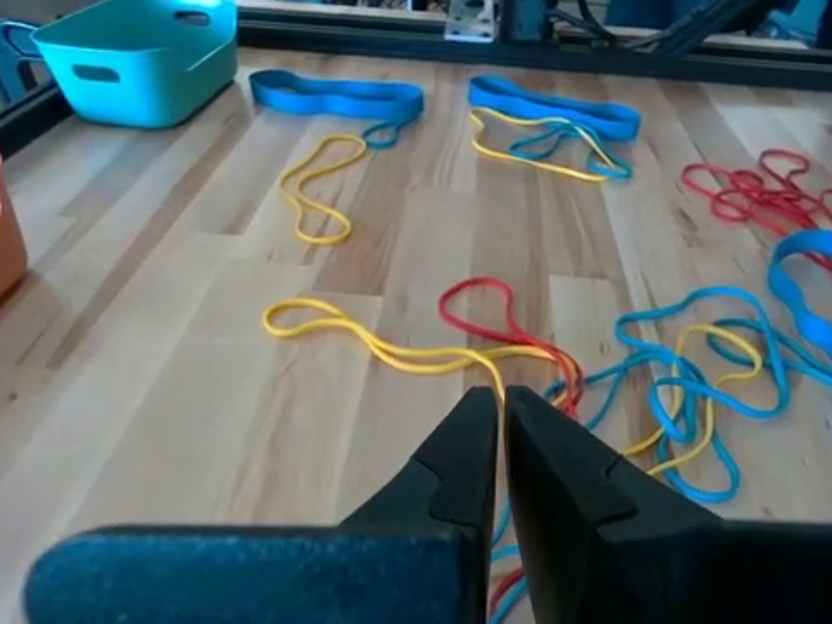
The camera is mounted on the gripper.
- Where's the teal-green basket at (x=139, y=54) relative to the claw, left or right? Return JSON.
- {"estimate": "left"}
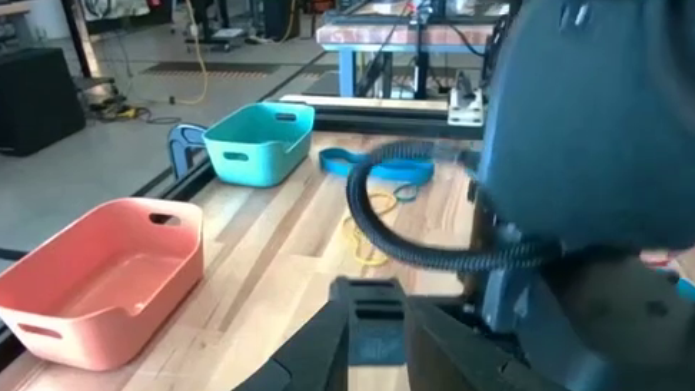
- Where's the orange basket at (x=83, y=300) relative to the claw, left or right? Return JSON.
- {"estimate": "left"}
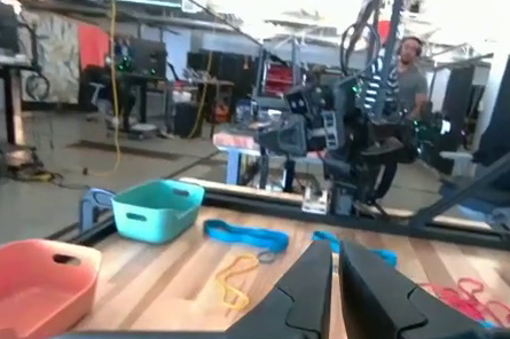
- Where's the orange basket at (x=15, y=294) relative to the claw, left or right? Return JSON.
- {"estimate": "left"}
